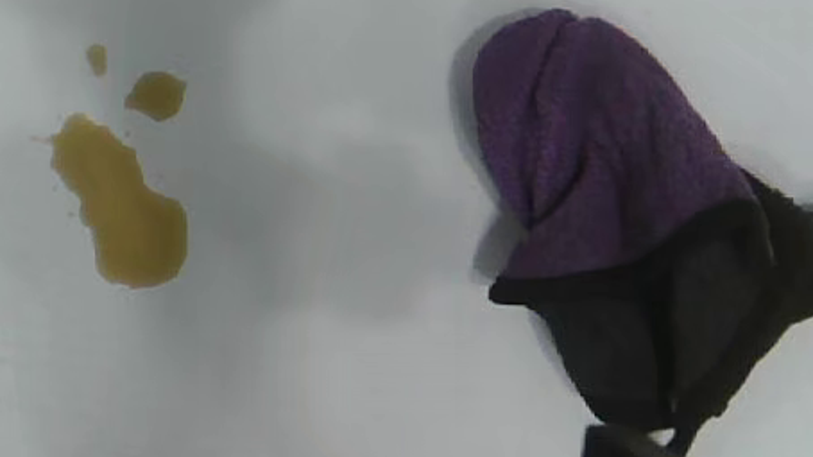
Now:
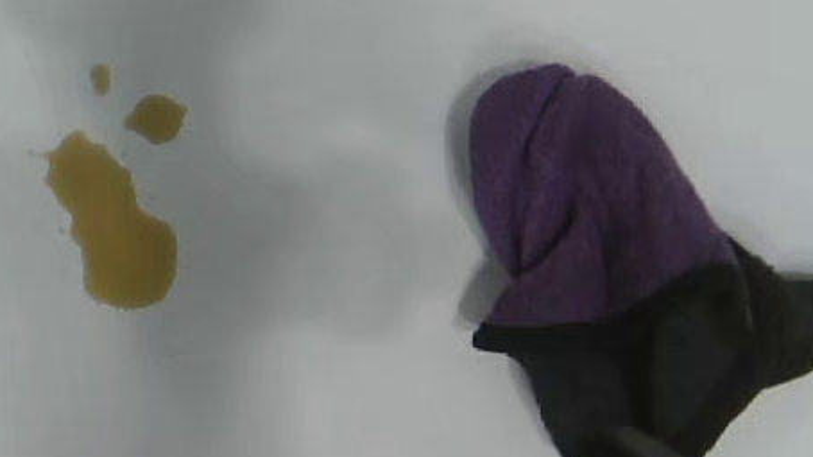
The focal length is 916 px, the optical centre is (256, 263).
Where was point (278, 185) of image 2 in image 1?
[284, 153]
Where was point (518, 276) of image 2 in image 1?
[531, 227]
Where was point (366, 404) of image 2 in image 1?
[386, 367]
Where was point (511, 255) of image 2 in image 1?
[523, 205]
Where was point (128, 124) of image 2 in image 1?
[129, 103]
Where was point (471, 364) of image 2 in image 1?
[491, 315]
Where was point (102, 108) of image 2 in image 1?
[103, 89]
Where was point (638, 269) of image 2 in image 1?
[653, 211]
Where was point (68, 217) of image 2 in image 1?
[77, 200]
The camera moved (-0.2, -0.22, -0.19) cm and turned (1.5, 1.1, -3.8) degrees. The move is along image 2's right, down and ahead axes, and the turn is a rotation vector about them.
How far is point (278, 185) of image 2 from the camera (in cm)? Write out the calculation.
Same point in image 1: (284, 153)
Lens distortion: small
With the camera's turn undone = (284, 153) rotated by (-1.5, -1.1, 3.8) degrees = (273, 179)
Parallax in y = 179 - 185 = -6 px, too small to triangulate
Estimated depth: about 33.1 cm
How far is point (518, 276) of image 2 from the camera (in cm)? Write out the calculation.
Same point in image 1: (531, 227)
Lens distortion: small
With the camera's turn undone = (531, 227) rotated by (-1.5, -1.1, 3.8) degrees = (513, 269)
Parallax in y = 269 - 276 = -7 px, too small to triangulate
Estimated depth: about 27.9 cm
